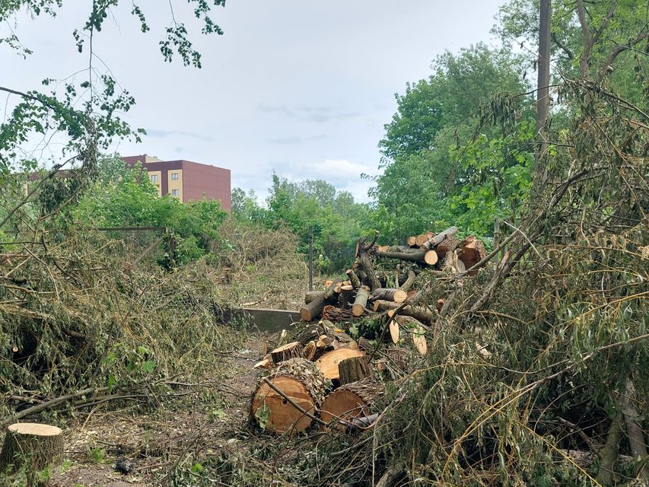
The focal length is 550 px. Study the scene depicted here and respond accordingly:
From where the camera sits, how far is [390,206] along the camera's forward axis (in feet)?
70.0

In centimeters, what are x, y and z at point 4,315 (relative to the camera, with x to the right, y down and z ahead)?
(-314, 70, 517)

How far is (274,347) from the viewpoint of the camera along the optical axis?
317 inches

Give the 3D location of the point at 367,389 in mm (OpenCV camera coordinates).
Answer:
(341, 1162, 4374)

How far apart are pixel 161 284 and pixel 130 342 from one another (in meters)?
1.60

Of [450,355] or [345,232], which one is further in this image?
[345,232]

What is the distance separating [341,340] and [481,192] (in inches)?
172

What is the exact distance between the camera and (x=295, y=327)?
8615 mm

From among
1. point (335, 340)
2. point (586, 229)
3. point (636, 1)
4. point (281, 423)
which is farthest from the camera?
point (636, 1)

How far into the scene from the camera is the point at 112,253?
6.99 metres

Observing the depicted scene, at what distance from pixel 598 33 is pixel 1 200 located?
803 cm

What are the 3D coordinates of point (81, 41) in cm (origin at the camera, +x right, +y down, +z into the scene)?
(-431, -356, 968)

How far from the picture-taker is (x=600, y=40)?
15.8 m

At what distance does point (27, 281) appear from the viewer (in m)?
5.57

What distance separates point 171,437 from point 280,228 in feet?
43.3

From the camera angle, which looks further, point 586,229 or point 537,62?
point 537,62

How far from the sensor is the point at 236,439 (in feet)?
14.9

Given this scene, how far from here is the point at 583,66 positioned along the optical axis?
12407mm

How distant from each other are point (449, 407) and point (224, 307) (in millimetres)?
6850

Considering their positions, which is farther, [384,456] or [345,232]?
[345,232]

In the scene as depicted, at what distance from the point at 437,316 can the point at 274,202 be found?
17058 mm

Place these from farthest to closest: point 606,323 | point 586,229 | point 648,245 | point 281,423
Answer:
point 281,423 > point 586,229 > point 648,245 > point 606,323

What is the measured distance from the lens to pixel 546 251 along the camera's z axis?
3.43m
